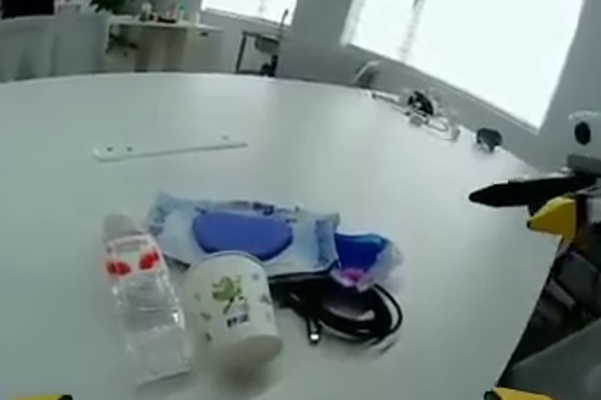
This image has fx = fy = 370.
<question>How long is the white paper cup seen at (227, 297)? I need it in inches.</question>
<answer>3.7 in</answer>
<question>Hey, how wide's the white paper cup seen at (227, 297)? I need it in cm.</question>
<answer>6.0 cm</answer>
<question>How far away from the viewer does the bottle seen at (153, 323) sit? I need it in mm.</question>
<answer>253 mm</answer>
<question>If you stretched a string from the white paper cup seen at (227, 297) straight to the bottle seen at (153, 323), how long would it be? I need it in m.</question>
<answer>0.059 m</answer>
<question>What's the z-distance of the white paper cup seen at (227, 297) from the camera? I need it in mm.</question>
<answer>276 mm</answer>
